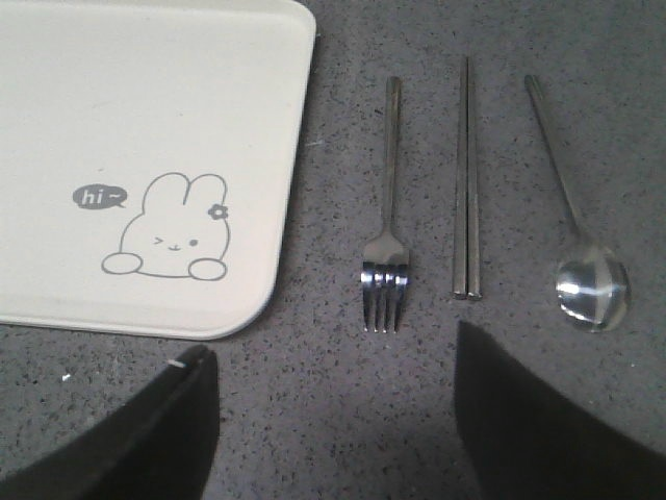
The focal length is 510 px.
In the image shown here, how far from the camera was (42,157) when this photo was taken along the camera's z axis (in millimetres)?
318

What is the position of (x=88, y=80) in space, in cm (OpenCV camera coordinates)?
(-16.5, -10.7, 35.3)

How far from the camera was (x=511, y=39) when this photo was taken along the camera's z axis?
374mm

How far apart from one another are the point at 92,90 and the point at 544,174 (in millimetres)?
299

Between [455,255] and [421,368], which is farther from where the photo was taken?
[455,255]

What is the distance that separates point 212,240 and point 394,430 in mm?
138

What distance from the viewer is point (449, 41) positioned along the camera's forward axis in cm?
37.4

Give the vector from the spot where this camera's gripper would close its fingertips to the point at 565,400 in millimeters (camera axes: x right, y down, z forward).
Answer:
(36, -5, -30)

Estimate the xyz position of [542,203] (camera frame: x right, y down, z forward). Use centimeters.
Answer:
(12.3, -2.0, 29.8)

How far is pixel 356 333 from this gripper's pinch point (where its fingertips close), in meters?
0.14

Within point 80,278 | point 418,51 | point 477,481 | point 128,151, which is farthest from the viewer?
point 418,51

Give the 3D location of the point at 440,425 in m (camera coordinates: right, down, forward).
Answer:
(0.050, 0.085, 0.235)

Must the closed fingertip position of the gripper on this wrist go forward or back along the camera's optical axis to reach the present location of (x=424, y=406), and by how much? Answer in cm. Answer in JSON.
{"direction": "forward", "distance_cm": 12.2}

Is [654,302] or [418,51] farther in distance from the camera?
[418,51]

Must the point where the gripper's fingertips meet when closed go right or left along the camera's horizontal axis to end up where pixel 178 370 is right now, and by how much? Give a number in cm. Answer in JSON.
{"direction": "left", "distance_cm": 3.2}

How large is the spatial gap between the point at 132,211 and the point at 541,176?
242 millimetres

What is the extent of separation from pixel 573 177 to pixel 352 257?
144 millimetres

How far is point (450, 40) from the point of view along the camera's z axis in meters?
0.38

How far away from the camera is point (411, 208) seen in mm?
297

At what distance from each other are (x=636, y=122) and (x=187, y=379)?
0.34 m

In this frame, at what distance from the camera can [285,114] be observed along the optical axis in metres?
0.34

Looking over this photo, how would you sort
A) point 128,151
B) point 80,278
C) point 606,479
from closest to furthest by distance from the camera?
point 606,479 < point 80,278 < point 128,151

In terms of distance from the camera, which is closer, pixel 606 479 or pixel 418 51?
pixel 606 479

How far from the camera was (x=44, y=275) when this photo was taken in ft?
0.91

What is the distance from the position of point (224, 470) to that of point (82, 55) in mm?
300

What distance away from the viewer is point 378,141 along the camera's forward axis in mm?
325

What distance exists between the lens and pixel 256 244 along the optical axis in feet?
0.93
